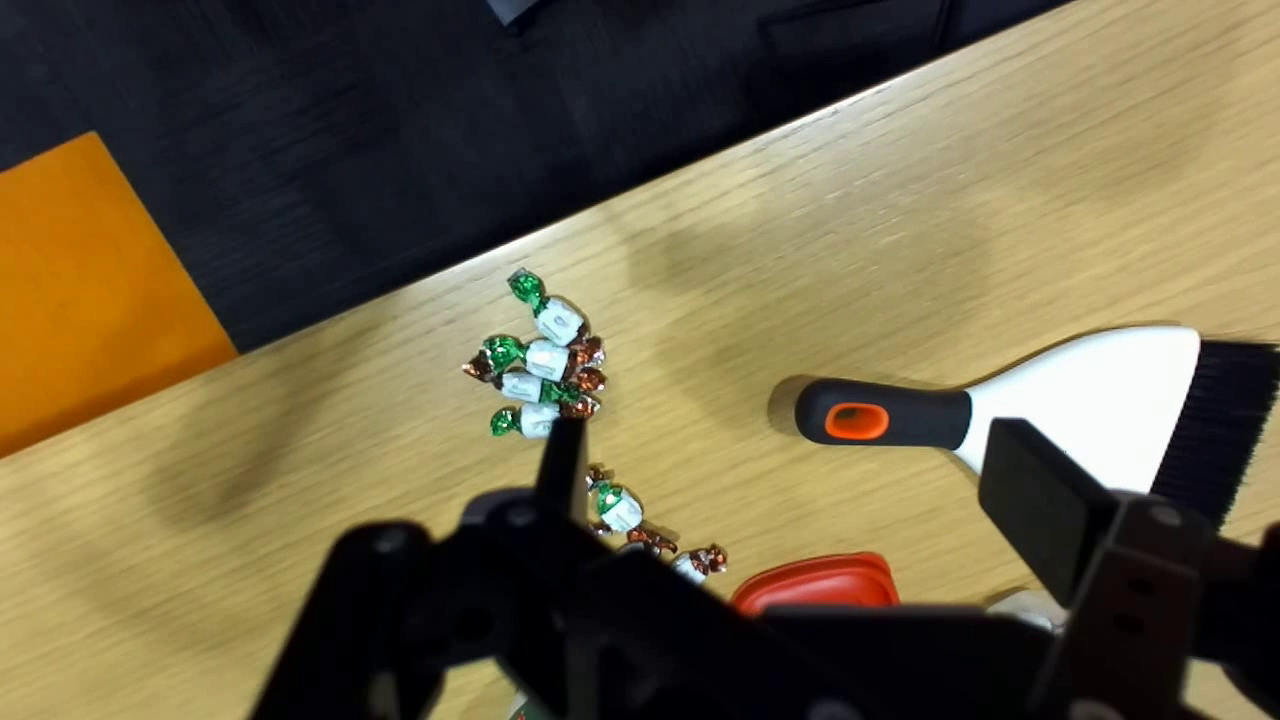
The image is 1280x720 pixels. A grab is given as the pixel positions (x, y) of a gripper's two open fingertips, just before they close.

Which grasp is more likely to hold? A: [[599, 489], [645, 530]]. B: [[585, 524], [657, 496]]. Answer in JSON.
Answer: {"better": "B", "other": "finger_hits_object"}

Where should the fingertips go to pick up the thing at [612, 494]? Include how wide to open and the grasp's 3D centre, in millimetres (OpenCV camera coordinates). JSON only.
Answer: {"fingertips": [[574, 500], [671, 501]], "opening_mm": 58, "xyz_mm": [-13, 82, 433]}

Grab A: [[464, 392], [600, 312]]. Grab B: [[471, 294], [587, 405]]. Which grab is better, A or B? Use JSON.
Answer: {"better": "A", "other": "slips"}

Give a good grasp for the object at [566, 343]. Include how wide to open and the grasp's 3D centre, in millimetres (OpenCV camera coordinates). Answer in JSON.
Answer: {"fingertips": [[474, 392], [595, 317]], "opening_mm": 79, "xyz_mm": [-61, -4, 401]}

